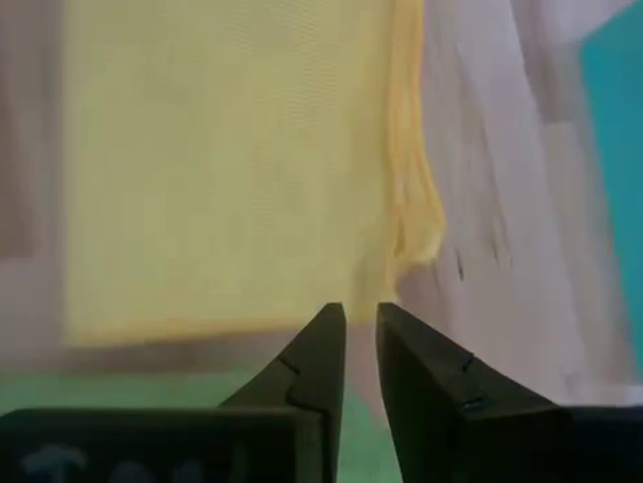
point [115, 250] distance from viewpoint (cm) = 15.8
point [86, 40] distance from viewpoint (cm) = 16.1
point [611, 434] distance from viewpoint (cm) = 3.5
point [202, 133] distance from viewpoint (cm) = 17.6
